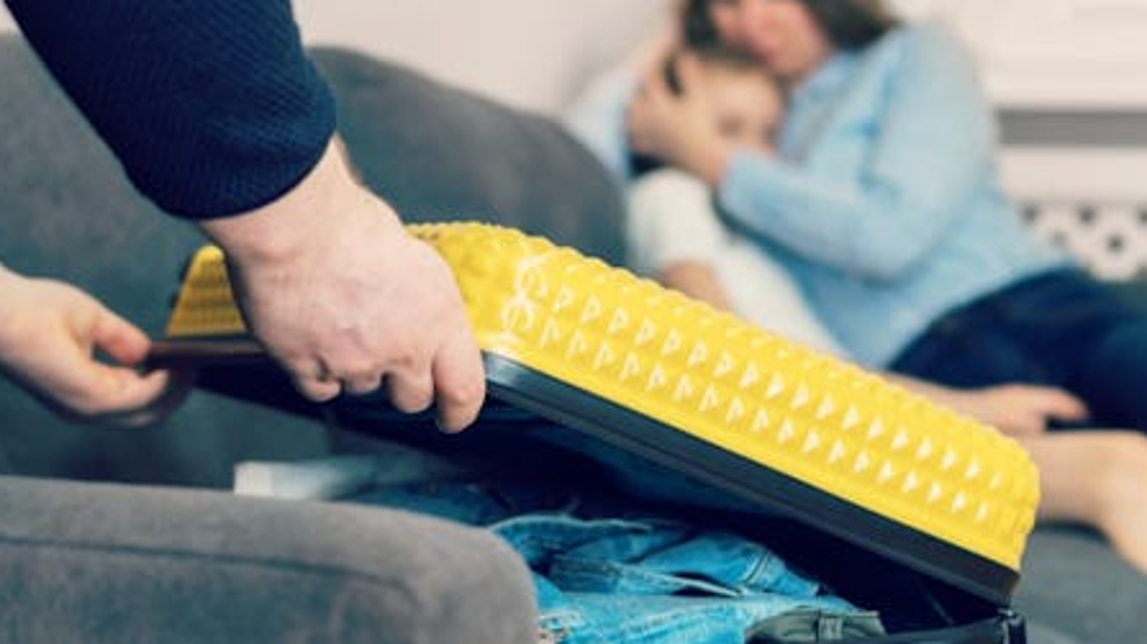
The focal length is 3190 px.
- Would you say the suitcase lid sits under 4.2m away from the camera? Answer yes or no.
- yes
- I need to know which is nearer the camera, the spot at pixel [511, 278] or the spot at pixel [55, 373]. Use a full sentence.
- Checking the spot at pixel [511, 278] against the spot at pixel [55, 373], the one with less depth is the spot at pixel [511, 278].
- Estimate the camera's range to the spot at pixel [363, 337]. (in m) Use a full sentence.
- Relative to the camera, the spot at pixel [363, 337] sits at a depth of 1.75m.
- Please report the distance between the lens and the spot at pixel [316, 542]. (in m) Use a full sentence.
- Relative to the camera, the spot at pixel [316, 542] sits at a depth of 1.63m.
